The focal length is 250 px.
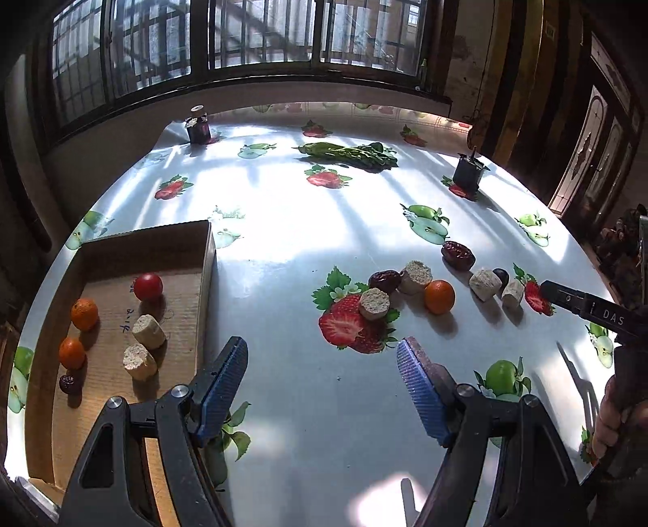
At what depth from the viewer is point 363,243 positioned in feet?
0.925

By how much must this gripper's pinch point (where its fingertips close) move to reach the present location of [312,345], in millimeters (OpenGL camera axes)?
(-8, -24, -68)

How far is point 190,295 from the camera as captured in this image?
0.714 ft

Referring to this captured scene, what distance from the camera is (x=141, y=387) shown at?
14.9cm

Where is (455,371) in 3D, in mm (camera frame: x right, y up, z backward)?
(117, -86, -184)

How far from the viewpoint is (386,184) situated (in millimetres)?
387

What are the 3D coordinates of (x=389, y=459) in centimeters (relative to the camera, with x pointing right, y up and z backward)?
(4.8, -13.3, -13.7)

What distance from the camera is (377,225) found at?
0.308 m

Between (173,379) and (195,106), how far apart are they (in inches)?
51.68

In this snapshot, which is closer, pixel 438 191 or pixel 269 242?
pixel 269 242

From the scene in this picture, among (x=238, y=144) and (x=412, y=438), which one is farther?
(x=238, y=144)

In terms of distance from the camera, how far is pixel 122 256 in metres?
0.232

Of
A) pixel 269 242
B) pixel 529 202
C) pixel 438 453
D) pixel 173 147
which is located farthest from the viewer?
pixel 173 147

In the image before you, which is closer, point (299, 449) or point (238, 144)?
point (299, 449)

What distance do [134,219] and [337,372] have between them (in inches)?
14.25

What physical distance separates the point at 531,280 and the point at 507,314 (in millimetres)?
102

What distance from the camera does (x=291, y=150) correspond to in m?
0.464

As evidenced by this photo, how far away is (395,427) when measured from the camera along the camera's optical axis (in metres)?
0.154

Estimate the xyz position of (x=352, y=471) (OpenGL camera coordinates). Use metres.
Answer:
(0.021, -0.137, -0.131)

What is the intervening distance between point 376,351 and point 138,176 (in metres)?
0.532

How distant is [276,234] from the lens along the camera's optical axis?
0.284m

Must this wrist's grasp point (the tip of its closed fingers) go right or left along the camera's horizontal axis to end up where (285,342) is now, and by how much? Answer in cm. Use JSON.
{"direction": "left", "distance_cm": 3.0}

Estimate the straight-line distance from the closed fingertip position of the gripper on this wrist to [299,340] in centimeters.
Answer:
7.5

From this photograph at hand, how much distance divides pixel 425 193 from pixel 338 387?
344mm

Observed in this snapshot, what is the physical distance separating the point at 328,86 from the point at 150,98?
3.118ft

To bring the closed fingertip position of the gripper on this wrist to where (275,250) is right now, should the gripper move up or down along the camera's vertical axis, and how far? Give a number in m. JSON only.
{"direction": "up", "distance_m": 0.059}

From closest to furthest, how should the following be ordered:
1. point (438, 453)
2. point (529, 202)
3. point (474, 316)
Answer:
1. point (438, 453)
2. point (474, 316)
3. point (529, 202)
